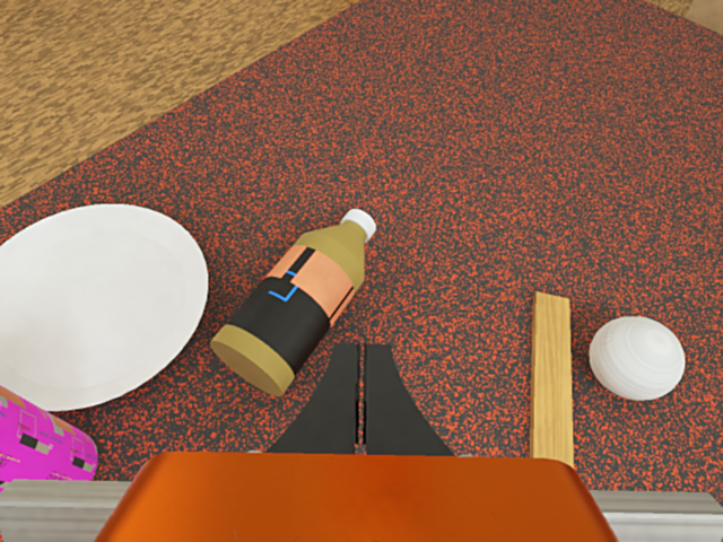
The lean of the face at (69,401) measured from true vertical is 56°.
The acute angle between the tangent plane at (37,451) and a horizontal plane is 90°.
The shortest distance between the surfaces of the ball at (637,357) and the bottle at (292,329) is 19.6 cm.
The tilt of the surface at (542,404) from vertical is 90°.
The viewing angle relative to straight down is 32°.
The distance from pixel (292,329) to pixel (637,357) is 25.8 cm.
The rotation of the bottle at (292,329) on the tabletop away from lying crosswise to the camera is 59°.
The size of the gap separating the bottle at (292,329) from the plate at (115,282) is 2.7 cm.
